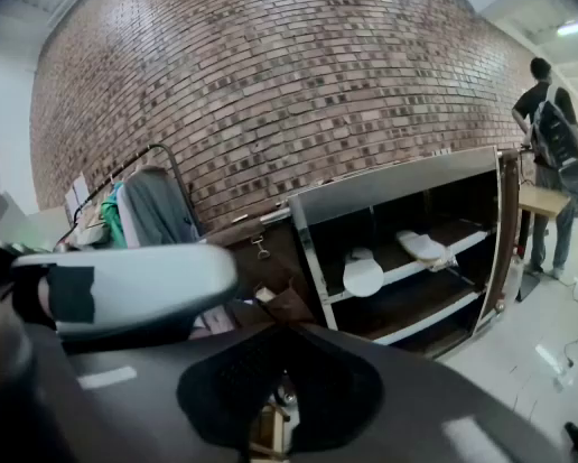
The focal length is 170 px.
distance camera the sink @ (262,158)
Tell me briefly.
I don't see a sink.

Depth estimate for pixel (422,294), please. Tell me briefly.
Roughly 636 millimetres.

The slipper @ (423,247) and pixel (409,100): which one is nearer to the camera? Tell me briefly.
Should be the slipper @ (423,247).

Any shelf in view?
yes

